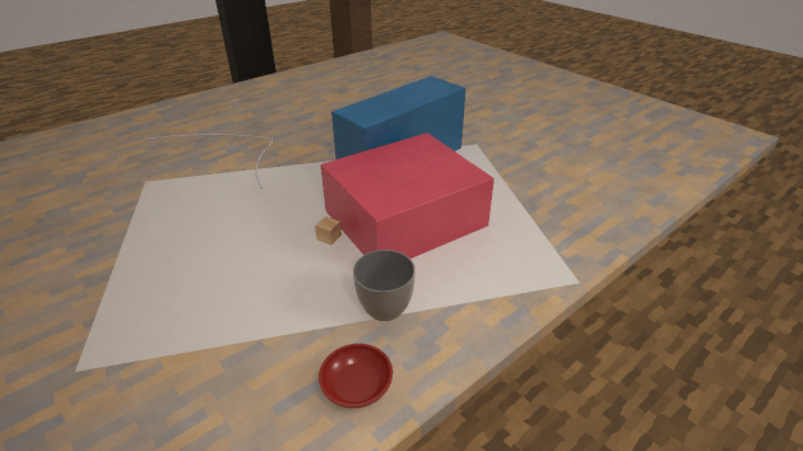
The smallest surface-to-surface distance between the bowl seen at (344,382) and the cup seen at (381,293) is 4.6 centimetres.
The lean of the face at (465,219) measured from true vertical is 0°.
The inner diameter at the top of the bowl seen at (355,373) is 7.7 centimetres.
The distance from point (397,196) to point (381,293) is 17.2 centimetres.
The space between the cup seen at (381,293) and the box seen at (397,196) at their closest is 3.0 centimetres.
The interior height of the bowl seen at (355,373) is 1.6 centimetres.
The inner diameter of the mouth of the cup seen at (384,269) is 7.6 centimetres.
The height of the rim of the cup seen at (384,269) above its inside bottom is 6.4 centimetres.
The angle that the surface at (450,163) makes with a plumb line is 90°.
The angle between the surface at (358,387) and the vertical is 90°.
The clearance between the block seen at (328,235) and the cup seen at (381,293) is 12.2 centimetres.
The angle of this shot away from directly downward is 53°.
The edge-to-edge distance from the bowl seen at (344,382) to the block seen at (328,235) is 21.8 centimetres.
